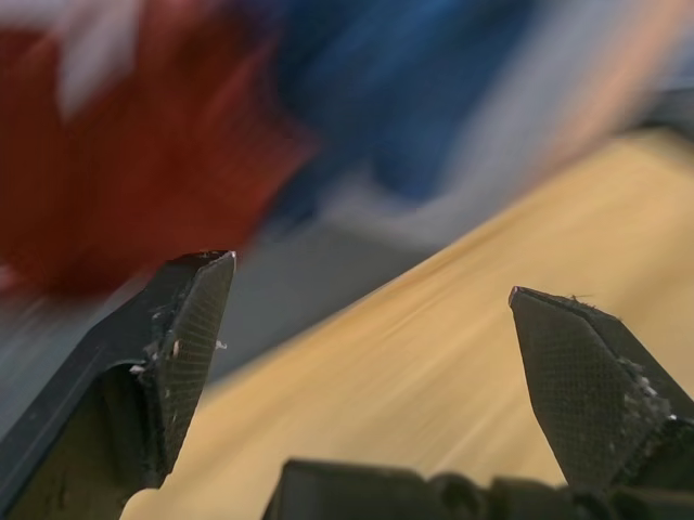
Quick sanity check: point [639, 436] more than 3 cm out from the camera? Answer yes or no.
Yes.
Estimate how far point [202, 379] lies from point [598, 356] in the physical scene. Round it. Tell me briefly.
I'd say 7 cm.
Of the two, point [80, 501] and point [565, 406], which is closest to the camera? Tell me briefly.
Point [80, 501] is the nearer one.
Camera distance of point [202, 379]? Round it. Tell me briefly.
That's 8 cm.
How far from the camera would you say point [606, 375] is? Round it. Tell me briefly.
About 7 cm from the camera.
